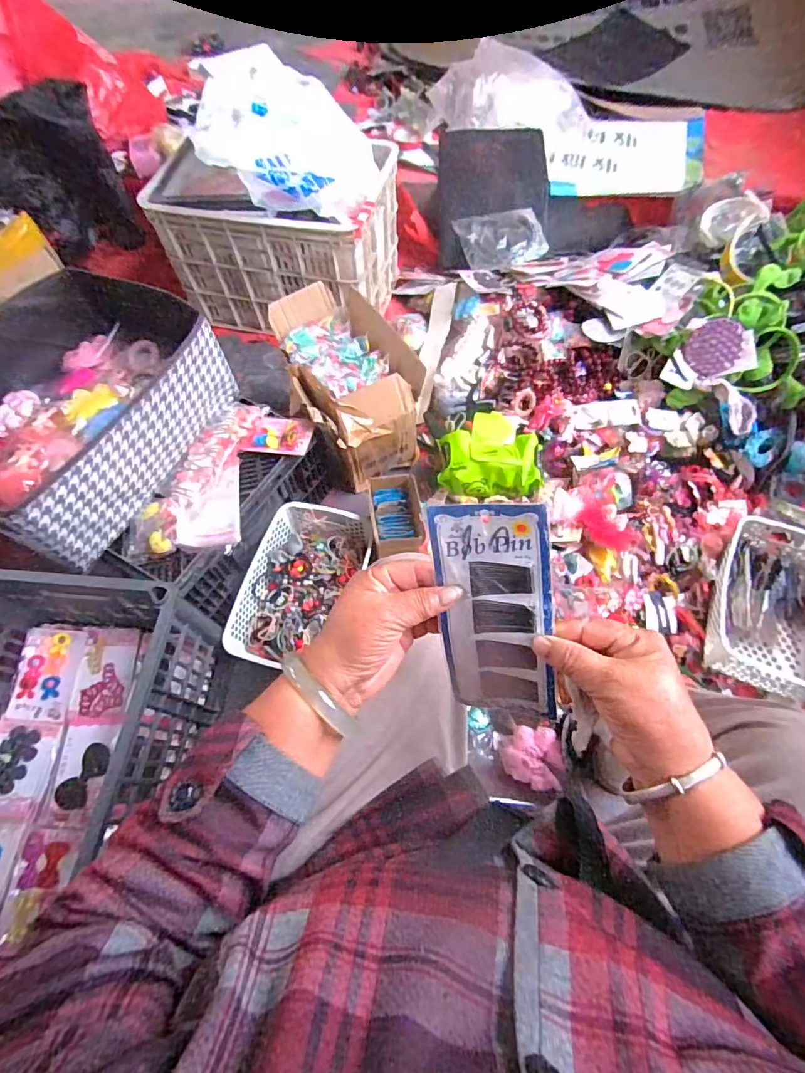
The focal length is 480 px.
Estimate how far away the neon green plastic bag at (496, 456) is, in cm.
96.7
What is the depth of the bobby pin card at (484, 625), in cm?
34.1
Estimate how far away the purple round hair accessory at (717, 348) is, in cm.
92.9
